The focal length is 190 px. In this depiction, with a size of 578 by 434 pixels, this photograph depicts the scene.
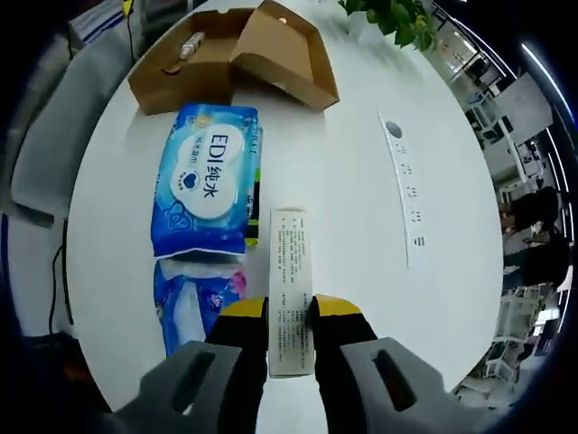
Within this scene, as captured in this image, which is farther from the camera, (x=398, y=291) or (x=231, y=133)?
(x=398, y=291)

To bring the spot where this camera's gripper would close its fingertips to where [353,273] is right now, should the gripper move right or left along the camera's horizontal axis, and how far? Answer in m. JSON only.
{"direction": "right", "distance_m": 0.069}

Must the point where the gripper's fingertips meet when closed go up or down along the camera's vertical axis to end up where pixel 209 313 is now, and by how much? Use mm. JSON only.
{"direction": "down", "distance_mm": 27}

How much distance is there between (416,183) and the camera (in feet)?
0.914

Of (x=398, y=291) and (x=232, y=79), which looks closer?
(x=232, y=79)

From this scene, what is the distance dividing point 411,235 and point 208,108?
0.336 metres

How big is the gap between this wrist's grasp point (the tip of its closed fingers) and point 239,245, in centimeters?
7.2

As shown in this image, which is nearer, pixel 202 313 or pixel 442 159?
pixel 202 313

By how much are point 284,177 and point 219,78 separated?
0.158 meters

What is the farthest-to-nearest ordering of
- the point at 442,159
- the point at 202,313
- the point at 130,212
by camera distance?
the point at 442,159 > the point at 130,212 > the point at 202,313

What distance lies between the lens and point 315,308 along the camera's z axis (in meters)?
0.099

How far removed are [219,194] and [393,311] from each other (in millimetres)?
272

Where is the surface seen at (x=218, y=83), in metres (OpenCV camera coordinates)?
(-0.092, -0.168, 0.191)

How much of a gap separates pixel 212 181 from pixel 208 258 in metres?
0.074

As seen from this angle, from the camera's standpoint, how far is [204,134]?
0.187m

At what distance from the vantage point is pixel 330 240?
0.226m

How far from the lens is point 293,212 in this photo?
5.49 inches

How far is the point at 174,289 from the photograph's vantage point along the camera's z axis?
13.7 cm

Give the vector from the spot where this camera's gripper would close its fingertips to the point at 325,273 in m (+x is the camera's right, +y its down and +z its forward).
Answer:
(0.031, 0.016, 0.087)

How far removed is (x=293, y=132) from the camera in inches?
9.96

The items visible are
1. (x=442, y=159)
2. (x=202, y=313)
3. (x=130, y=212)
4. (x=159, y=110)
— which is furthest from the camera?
(x=442, y=159)

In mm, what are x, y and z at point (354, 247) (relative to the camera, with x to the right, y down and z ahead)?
(82, 43, 229)

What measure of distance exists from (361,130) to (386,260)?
0.209 meters

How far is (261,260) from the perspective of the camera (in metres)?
0.205

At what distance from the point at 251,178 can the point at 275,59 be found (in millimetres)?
212

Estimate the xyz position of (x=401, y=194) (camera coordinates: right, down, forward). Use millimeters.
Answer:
(178, -30, 265)

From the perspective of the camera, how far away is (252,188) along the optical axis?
0.595 ft
